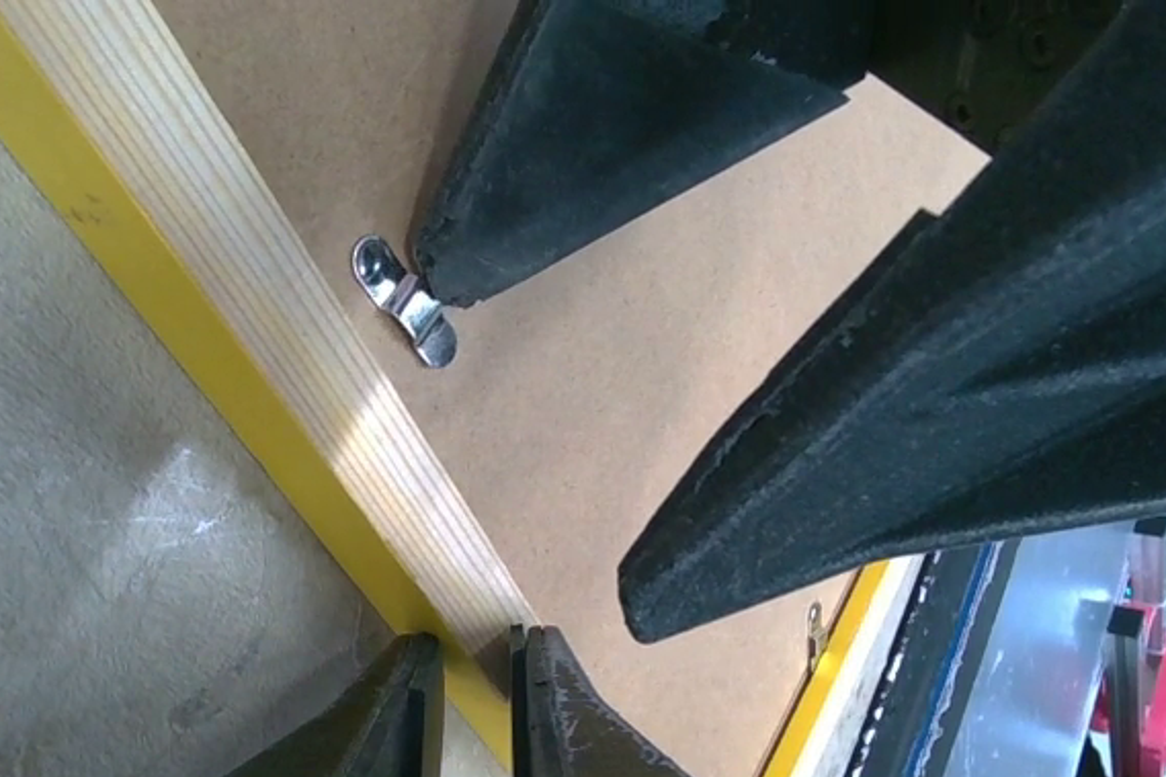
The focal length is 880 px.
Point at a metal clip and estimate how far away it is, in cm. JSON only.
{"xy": [394, 288], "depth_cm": 13.6}
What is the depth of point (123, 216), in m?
0.097
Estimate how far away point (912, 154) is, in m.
0.279
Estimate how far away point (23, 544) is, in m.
0.105
